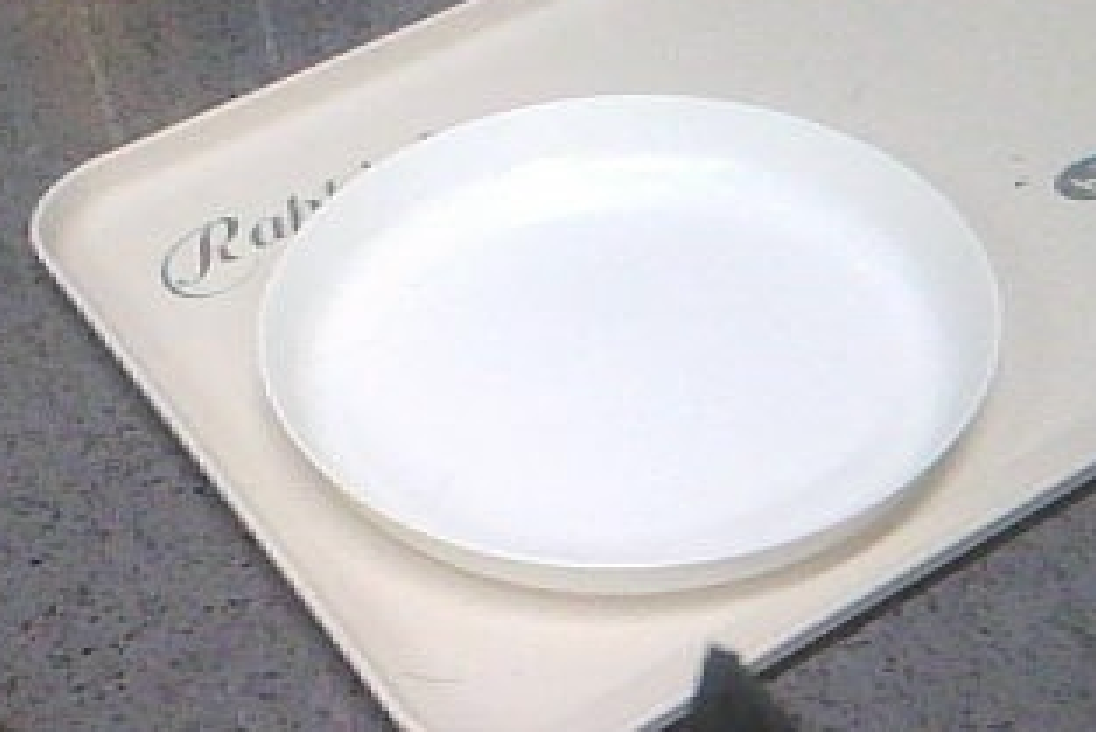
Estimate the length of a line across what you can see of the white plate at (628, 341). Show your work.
Actual size ≈ 18.1 cm
Opposite edges: (260, 343), (996, 343)
Size in the image = 996 - 260 = 736 px
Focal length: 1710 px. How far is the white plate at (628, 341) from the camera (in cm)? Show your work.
Distance = focal length × actual size / size in the image = 1710 × 18.1 / 736 = 42.1 cm
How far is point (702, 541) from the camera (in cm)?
39.2
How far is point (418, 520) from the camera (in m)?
0.406
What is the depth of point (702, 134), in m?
0.495
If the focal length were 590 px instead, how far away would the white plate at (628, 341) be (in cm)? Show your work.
Distance = focal length × actual size / size in the image = 590 × 18.1 / 736 = 14.5 cm
